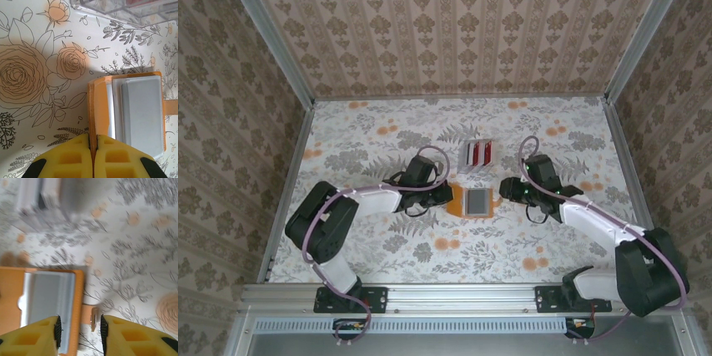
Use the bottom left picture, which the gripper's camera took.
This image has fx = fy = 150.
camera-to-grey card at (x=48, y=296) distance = 18.8 cm.
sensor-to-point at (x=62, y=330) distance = 17.0 cm.
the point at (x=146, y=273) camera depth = 15.2 cm.
